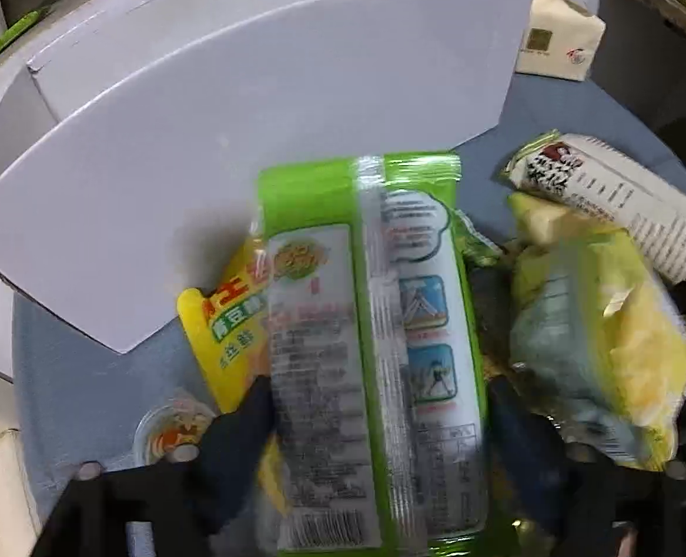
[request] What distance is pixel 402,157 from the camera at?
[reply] 12.0 cm.
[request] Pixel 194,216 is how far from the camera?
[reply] 13.8 cm.
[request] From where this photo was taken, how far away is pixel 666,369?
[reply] 7.2 cm.
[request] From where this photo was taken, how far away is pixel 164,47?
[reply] 22.5 cm.
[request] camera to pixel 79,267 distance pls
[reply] 11.4 cm.
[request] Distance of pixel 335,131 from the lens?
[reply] 15.0 cm.
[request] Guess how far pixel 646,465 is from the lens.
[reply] 8.0 cm.
